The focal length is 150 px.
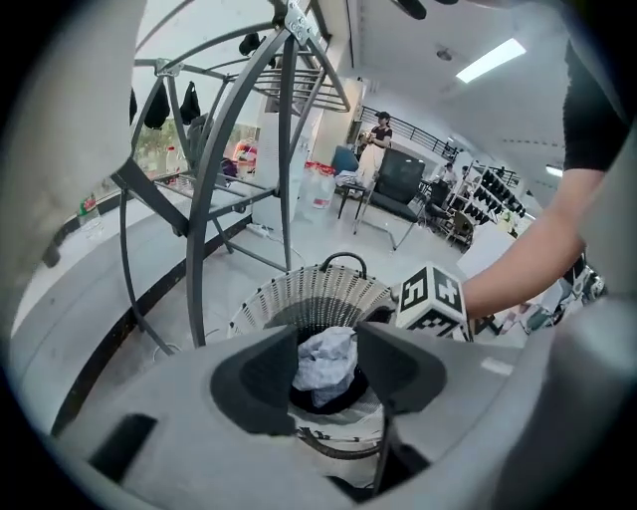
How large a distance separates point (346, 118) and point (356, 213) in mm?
1424

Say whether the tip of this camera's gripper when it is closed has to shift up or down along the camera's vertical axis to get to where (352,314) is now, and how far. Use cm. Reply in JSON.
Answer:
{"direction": "down", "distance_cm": 16.3}

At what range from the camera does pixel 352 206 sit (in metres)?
2.445

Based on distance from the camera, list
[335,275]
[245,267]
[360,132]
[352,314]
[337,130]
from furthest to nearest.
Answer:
[360,132] → [337,130] → [245,267] → [352,314] → [335,275]

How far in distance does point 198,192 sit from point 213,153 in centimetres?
5.3

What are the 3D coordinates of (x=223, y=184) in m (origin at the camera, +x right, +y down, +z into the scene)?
(-0.583, -0.390, 0.741)

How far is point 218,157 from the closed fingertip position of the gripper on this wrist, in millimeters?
227

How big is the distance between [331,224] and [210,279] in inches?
49.60

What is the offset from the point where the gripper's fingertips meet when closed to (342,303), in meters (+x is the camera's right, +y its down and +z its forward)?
(0.056, 0.121, 0.380)

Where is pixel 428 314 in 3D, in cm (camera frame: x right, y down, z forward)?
(11.1, 6.7, 13.4)

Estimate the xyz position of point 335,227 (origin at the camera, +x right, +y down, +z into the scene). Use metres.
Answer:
(0.131, -0.260, 1.609)

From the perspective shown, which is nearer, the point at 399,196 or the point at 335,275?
the point at 335,275

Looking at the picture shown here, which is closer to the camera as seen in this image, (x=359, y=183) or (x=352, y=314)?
(x=352, y=314)

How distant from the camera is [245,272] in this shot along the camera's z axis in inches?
31.98

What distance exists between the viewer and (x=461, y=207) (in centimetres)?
275.4

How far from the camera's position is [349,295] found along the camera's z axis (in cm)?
46.3

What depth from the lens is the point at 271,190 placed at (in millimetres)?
380

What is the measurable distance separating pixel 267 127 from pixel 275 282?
1031 mm

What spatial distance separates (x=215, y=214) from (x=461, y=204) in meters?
4.442

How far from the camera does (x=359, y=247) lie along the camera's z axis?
142.3cm

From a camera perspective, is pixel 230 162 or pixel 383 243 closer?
pixel 230 162

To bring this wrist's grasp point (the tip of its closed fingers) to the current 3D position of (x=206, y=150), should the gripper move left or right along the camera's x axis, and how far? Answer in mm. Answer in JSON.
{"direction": "left", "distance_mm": 157}

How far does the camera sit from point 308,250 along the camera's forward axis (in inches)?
45.03

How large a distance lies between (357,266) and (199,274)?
1.089 metres

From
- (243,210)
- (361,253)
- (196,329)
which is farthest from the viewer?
(361,253)

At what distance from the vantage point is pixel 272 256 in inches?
38.75

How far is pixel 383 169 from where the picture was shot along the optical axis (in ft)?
4.868
